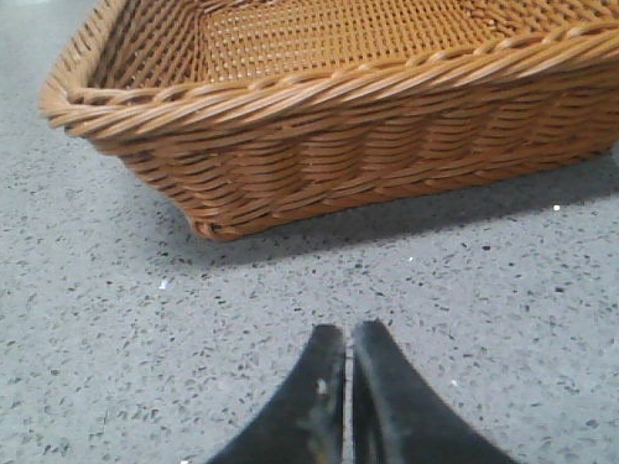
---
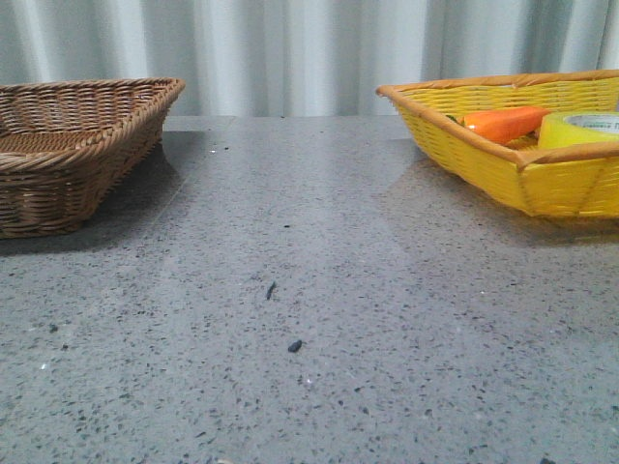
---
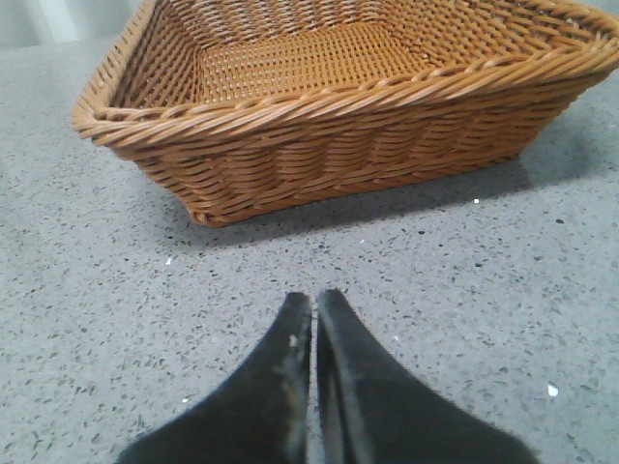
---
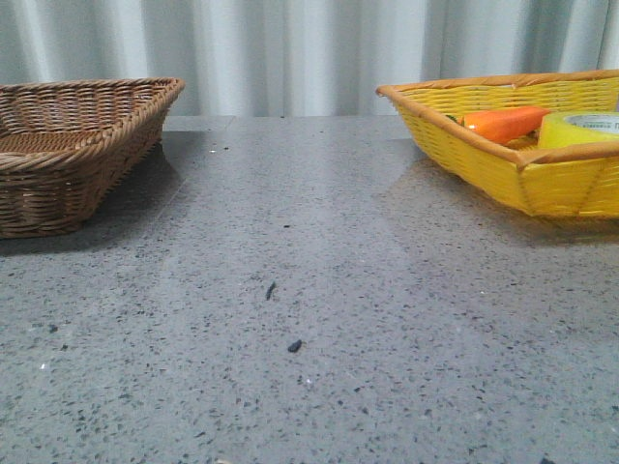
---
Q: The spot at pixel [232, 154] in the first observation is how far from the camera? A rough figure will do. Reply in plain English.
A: The camera is 196 millimetres from the spot at pixel [232, 154] in the first observation.
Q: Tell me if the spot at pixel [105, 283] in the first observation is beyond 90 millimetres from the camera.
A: yes
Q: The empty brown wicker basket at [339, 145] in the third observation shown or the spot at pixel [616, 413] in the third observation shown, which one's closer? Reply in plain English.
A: Pretty sure it's the spot at pixel [616, 413] in the third observation shown.
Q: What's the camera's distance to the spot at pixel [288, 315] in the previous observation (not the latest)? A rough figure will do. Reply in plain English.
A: I'd estimate 100 millimetres.
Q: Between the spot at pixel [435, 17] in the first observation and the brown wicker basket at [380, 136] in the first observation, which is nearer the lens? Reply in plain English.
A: The brown wicker basket at [380, 136] in the first observation is closer to the camera.
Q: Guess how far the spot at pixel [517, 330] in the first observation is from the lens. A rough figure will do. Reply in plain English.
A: Approximately 179 millimetres.
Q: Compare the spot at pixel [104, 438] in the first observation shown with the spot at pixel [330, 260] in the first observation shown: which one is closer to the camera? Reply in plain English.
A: The spot at pixel [104, 438] in the first observation shown.
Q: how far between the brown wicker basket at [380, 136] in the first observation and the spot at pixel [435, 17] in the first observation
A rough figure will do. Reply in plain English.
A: I'd say 212 millimetres.
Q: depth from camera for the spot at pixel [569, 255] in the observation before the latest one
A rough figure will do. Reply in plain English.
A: It's roughly 193 millimetres from the lens.
